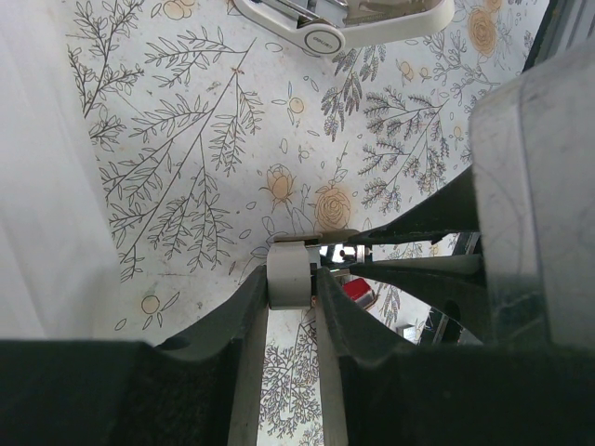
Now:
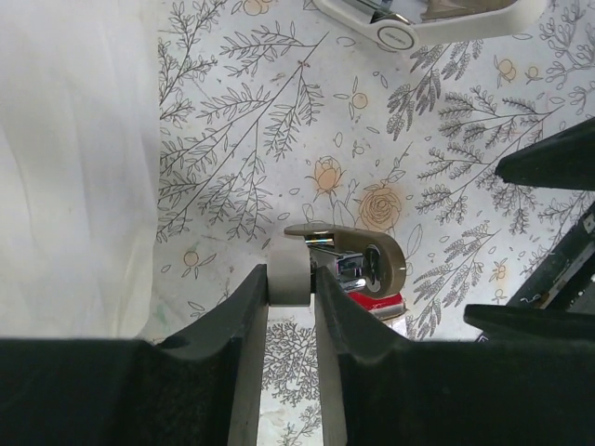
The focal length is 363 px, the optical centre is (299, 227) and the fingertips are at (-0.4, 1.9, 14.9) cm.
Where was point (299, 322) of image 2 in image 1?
[281, 344]
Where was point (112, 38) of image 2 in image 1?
[13, 40]
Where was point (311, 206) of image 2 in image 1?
[271, 218]
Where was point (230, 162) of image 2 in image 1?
[177, 183]
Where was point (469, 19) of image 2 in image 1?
[393, 22]
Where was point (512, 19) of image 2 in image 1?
[434, 21]
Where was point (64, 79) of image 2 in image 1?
out of view
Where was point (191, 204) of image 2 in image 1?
[140, 240]
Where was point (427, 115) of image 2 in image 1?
[355, 115]
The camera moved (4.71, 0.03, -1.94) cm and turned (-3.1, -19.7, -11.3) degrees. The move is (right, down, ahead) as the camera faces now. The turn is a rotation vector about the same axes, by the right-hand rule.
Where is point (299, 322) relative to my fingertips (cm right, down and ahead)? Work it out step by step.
Match in image 1: (281, 344)
Lens distortion: small
Without the rotation = (281, 344) rotated by (3.1, 19.7, 11.3) degrees = (386, 333)
Parallax in x = 386 − 299 = 87 px
Pixels from centre = 386 − 299 = 87 px
Depth = (focal length × move right − pixels from centre × move ahead) ÷ parallax = (363 × 4.71 − 87 × (-1.94)) ÷ 87 = (1709.73 − (-168.78)) ÷ 87 = 1878.51 ÷ 87 = 21.6 cm
Right of the camera = (x − centre x) × depth ÷ focal length = (299 − 299) × 21.6 ÷ 363 = 0.0 cm
Down from the camera = (y − centre y) × depth ÷ focal length = (322 − 227) × 21.6 ÷ 363 = 5.7 cm
Offset = (right, down, depth) − fingertips = (0.0, 5.7, 21.6) − (-0.4, 1.9, 14.9) = (0.4, 3.8, 6.7) cm
Between the fingers? no
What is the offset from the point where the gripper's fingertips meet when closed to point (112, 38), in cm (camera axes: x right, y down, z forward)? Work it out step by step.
Match in image 1: (13, 40)
Lens distortion: small
Without the rotation = (13, 40) rotated by (3.1, 19.7, 11.3) degrees = (207, 13)
Parallax in x = 207 − 112 = 95 px
Pixels from centre = 207 − 299 = -92 px
Depth = (focal length × move right − pixels from centre × move ahead) ÷ parallax = (363 × 4.71 − (-92) × (-1.94)) ÷ 95 = (1709.73 − 178.48) ÷ 95 = 1531.25 ÷ 95 = 16.1 cm
Right of the camera ≈ -8.5 cm
Down from the camera ≈ -8.5 cm
Offset = (right, down, depth) − fingertips = (-8.5, -8.5, 16.1) − (-0.4, 1.9, 14.9) = (-8.1, -10.4, 1.2) cm
Between the fingers? no
